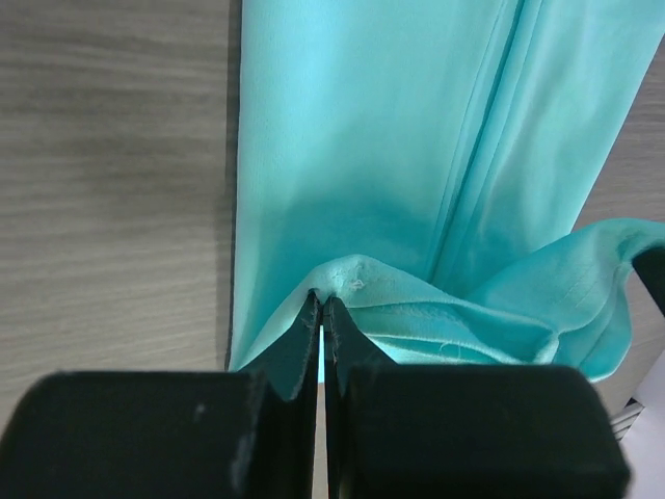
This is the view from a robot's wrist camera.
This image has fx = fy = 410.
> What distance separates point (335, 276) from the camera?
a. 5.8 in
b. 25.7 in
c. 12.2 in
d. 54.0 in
a.
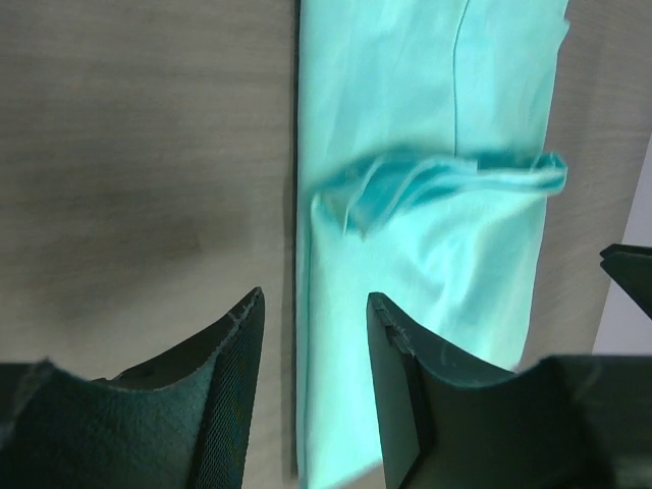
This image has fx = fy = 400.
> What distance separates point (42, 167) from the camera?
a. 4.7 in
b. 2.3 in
a.
